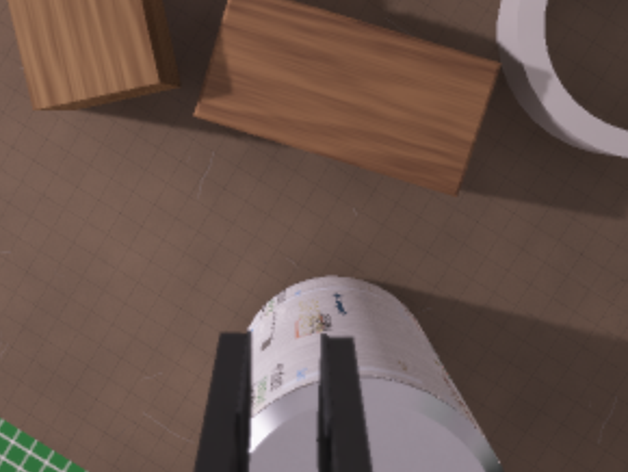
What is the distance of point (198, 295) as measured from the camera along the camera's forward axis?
0.280m

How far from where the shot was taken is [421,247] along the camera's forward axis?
0.279 meters

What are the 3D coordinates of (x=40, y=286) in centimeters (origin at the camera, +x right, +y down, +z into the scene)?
(-11.0, 2.0, 27.7)

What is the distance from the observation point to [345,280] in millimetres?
270

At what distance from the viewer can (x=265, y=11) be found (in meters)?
0.229

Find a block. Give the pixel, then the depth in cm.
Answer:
[347,89], 23.4 cm

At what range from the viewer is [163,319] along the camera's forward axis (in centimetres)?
28.1

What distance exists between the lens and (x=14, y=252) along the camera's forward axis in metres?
0.274

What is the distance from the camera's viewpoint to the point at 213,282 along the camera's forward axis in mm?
279

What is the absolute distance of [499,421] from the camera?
29.3 centimetres
